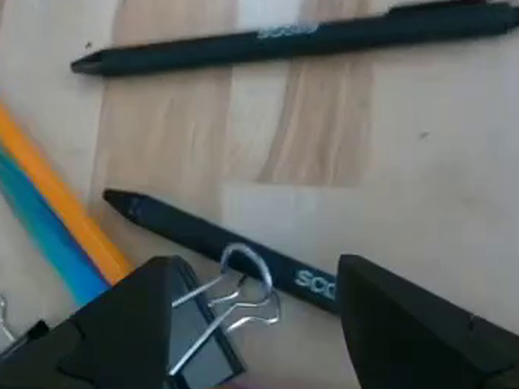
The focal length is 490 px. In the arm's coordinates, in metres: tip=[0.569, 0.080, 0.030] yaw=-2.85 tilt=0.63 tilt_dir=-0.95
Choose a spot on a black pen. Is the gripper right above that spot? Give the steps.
Black pen: pixel (463, 18)
Spot straight below the gripper: (280, 293)
Offset right in the image ~ 0.056 m
Offset up in the image ~ 0.080 m
Image right, in the arm's axes = (cos(yaw), sin(yaw)) = (cos(-2.85), sin(-2.85)) = (-0.958, -0.287)
Image up, in the arm's axes = (-sin(yaw), cos(yaw)) = (0.287, -0.958)
Move = offset right * image right + offset up * image up = 0.056 * (-0.958, -0.287) + 0.080 * (0.287, -0.958) = (-0.031, -0.093) m
New position = tip + move = (0.569, 0.080) + (-0.031, -0.093) = (0.538, -0.013) m
Distance to move = sqrt((-0.031)**2 + (-0.093)**2) = 0.098 m
Lined up (within 0.02 m)? 0.098 >= 0.02, so no
